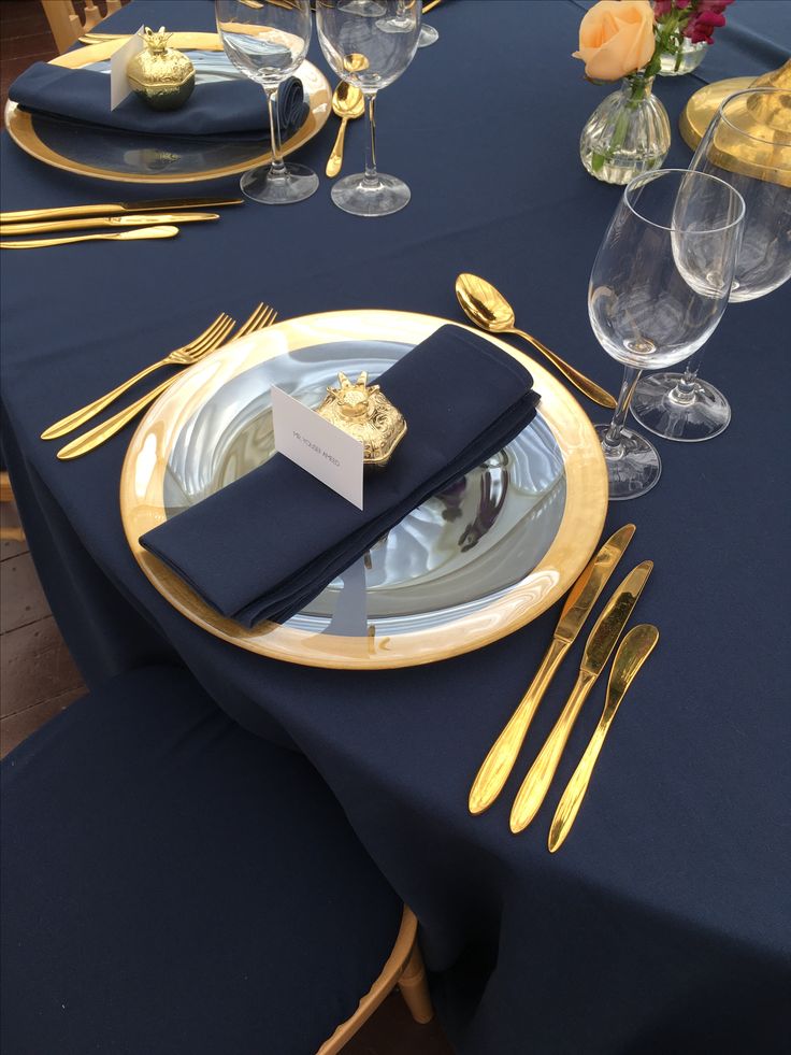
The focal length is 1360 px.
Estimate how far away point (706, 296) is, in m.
0.85
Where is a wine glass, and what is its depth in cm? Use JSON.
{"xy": [659, 295], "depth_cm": 87.2}
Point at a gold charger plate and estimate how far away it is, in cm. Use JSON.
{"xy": [400, 599], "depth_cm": 84.4}
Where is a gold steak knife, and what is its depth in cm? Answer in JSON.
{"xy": [547, 670], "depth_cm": 83.1}
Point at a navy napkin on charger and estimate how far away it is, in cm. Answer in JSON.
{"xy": [320, 526], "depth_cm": 85.9}
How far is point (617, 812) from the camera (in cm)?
78.1
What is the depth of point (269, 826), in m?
1.01
